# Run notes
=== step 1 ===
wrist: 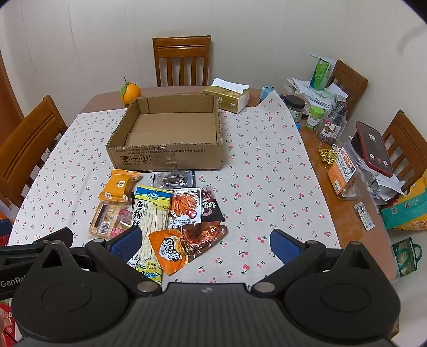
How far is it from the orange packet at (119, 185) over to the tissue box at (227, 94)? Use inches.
16.7
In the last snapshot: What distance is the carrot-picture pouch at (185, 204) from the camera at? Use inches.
14.7
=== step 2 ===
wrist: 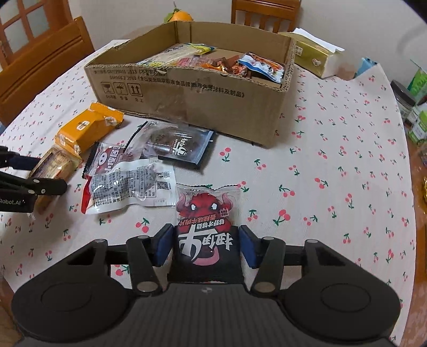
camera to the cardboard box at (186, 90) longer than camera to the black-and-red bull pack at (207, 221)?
yes
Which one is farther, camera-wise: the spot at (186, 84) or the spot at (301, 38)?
spot at (301, 38)
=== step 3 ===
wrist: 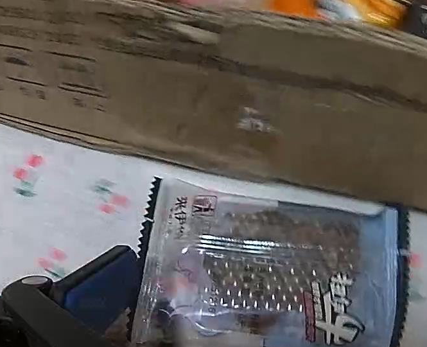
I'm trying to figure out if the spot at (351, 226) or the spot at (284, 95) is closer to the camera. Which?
spot at (284, 95)
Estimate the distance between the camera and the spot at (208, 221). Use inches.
5.9
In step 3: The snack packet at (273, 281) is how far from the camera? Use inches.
5.4
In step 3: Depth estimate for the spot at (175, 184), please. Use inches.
6.8
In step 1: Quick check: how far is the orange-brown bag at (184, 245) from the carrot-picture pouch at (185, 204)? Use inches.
3.4
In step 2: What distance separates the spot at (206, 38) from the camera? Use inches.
13.1
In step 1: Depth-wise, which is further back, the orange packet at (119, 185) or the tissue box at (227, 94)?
tissue box
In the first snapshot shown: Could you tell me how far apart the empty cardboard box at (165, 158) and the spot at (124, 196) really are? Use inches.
4.7
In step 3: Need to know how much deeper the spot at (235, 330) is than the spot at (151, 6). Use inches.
0.8
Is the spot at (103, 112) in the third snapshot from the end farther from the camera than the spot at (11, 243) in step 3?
yes
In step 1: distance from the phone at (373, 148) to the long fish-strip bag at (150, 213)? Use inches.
18.3
